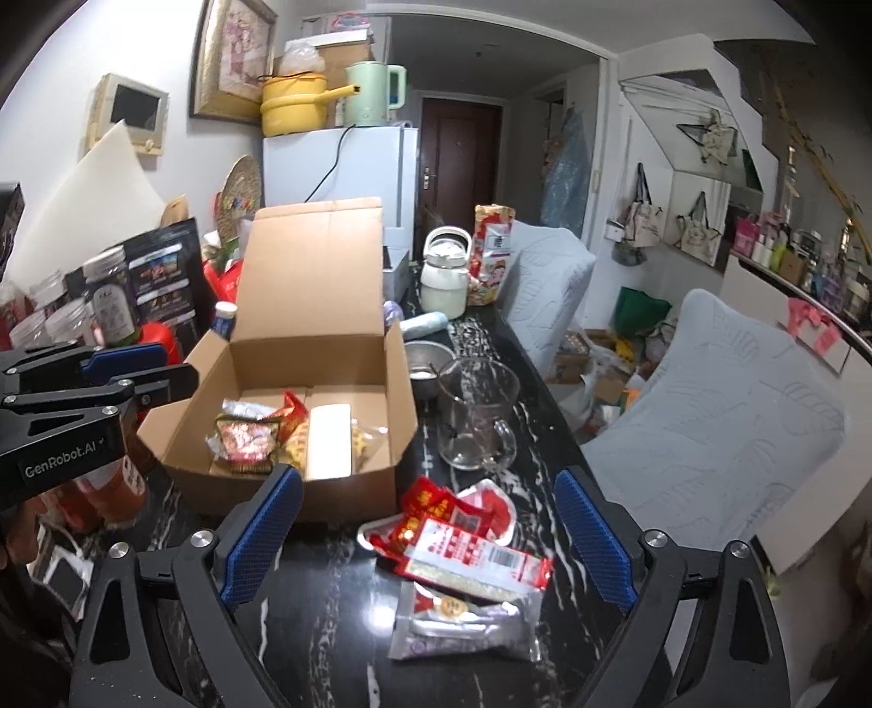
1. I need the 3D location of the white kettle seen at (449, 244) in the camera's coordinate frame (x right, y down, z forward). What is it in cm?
(4.1, -25.9, 64.9)
